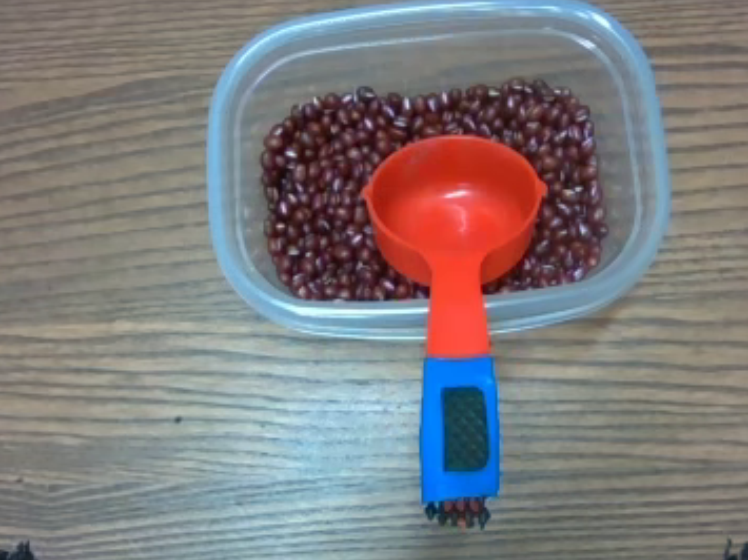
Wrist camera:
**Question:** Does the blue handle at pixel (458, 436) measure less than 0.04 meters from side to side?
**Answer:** Yep.

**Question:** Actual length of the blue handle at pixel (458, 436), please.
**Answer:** About 0.042 meters.

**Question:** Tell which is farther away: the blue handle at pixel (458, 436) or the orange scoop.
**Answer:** The orange scoop.

